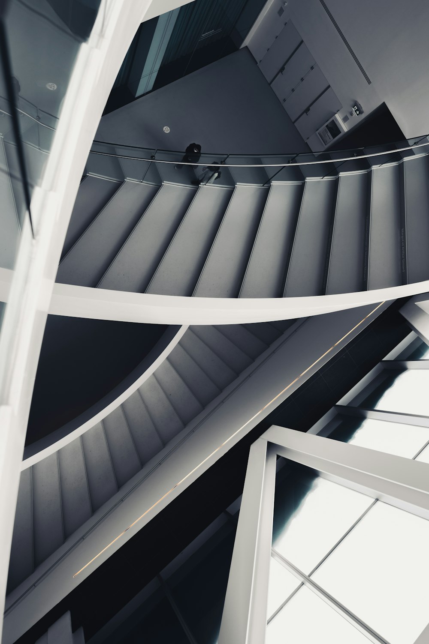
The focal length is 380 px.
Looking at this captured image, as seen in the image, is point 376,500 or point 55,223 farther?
point 376,500

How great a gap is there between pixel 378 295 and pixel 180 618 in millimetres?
6004

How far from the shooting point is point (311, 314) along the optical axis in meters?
5.71

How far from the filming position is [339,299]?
16.9ft

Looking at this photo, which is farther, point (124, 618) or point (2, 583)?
point (124, 618)

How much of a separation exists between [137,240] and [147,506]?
4239mm

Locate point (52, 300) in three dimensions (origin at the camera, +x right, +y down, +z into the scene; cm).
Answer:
(-164, -22, 384)

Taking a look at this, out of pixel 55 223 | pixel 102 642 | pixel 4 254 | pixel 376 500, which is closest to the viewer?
pixel 4 254

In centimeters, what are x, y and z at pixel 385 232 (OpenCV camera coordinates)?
(272, -143, 606)

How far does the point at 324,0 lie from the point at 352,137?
2.93 m

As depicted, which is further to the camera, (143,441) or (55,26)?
(143,441)

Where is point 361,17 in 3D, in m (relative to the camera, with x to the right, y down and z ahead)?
(3.11, -6.42, 8.02)

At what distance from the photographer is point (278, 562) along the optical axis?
5.14 meters

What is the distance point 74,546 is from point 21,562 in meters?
1.05

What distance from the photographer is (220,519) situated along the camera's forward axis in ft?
24.1

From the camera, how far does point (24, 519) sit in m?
6.87

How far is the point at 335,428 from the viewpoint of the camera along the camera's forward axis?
23.7 ft

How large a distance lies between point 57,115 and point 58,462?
727cm

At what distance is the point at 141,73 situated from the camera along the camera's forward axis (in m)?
8.45

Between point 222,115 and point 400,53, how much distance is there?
4.34m

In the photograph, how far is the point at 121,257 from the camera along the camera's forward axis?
5.16 meters

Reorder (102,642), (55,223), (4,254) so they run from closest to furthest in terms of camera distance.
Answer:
(4,254) < (55,223) < (102,642)

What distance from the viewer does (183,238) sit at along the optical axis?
5668 mm
